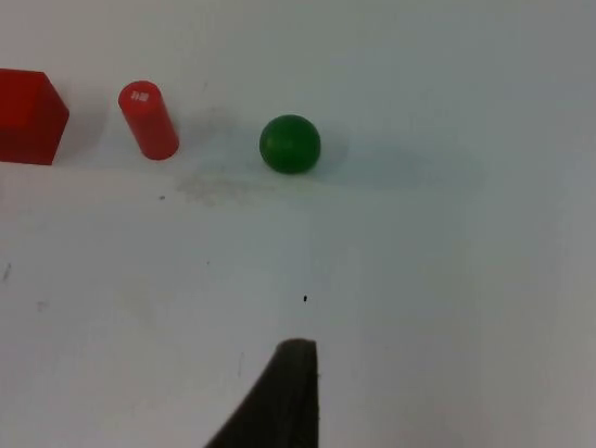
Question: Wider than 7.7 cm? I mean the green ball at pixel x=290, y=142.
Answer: no

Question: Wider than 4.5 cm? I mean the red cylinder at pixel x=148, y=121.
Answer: no

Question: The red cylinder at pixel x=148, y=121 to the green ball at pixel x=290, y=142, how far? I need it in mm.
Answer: Best guess: 97 mm.

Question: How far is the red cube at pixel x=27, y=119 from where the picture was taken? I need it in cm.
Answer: It's roughly 45 cm from the lens.

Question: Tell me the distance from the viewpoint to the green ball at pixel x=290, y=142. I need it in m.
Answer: That's 0.46 m.

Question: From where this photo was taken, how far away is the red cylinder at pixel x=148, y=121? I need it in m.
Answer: 0.45 m from the camera.

